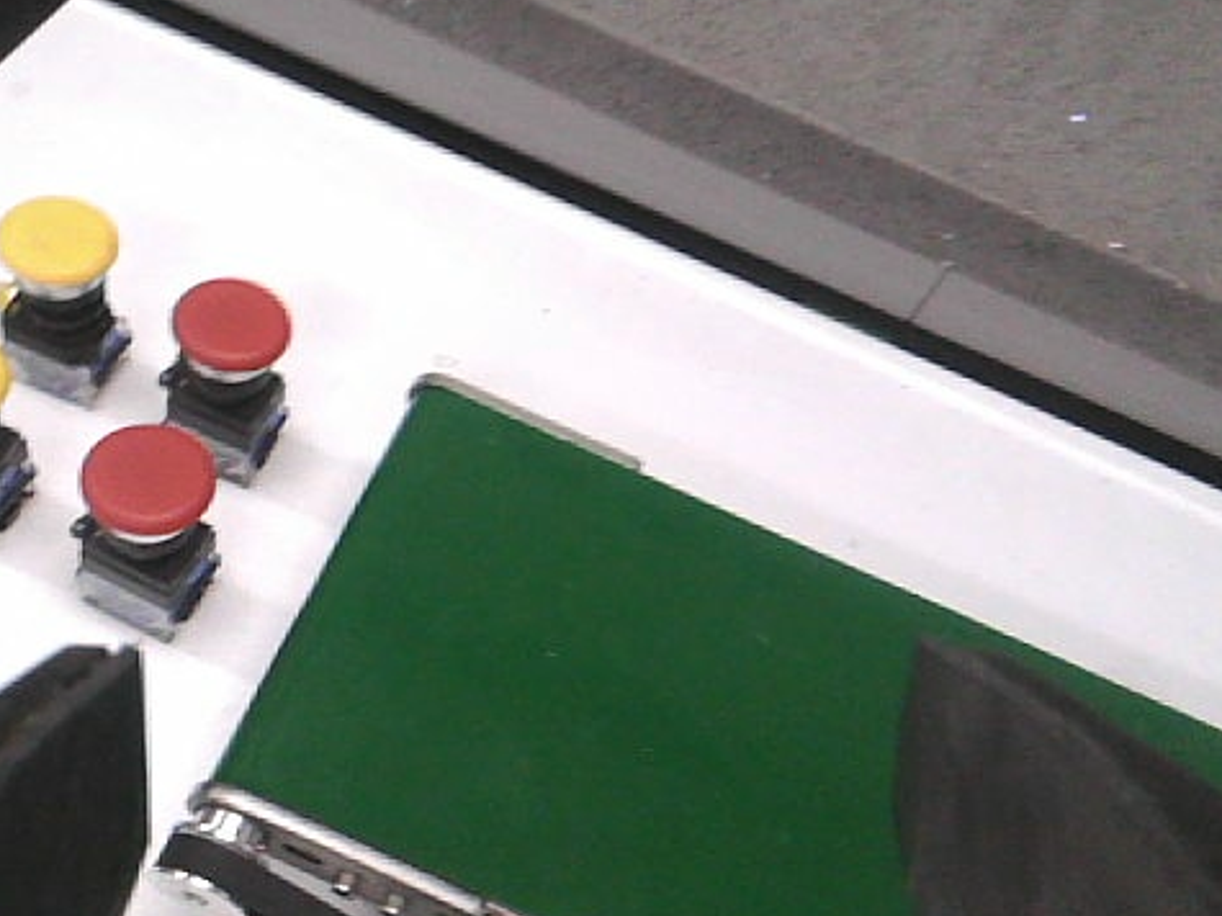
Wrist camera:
Input: If you guide a person facing the camera toward the red button at 150,474 by clock directions, with 12 straight ahead, is it closer to 3 o'clock or 9 o'clock?
Output: 3 o'clock
Input: Suppose a sheet of paper hides the photo's left half. Would most of the red button at 150,474 be hidden?
Output: yes
